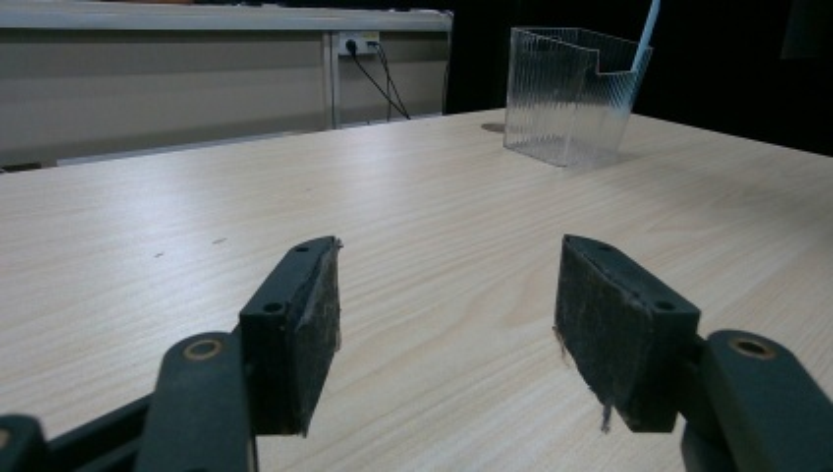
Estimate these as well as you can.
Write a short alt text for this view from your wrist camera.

An open black gripper over a pale wooden table with a clear ribbed holder towards the back.

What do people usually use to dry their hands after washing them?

A towel

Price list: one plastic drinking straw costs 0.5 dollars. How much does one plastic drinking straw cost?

0.5 dollars

Quick check: the container seen at (570, 93) wider than 60 mm?

yes

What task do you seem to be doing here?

The open gripper is held over a table, perhaps getting ready to reach for something.

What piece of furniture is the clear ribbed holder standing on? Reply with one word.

Table

